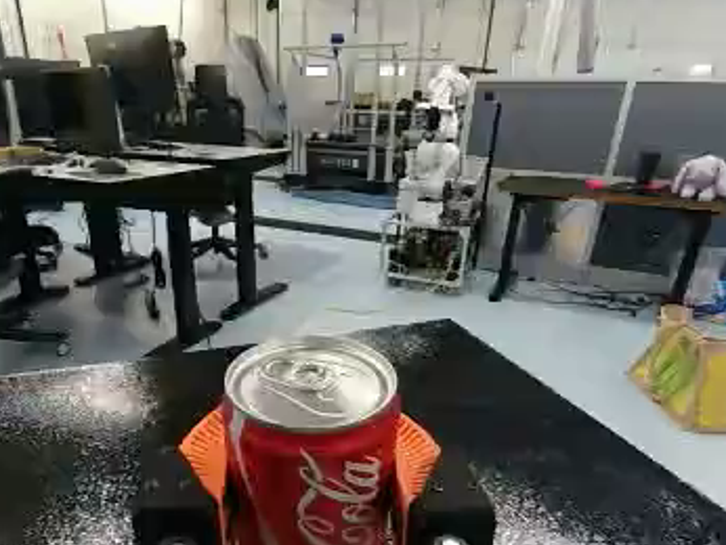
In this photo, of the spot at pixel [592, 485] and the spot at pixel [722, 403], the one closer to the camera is the spot at pixel [592, 485].
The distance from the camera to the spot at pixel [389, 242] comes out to 3.52 m.
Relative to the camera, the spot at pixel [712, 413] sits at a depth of 1.89 m.
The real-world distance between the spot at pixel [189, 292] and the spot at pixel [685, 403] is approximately 1.99 m.
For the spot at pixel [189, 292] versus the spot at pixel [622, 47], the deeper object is the spot at pixel [622, 47].
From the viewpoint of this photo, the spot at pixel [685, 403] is 1.93 m away.
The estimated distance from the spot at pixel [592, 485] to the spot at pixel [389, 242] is 3.21 m.
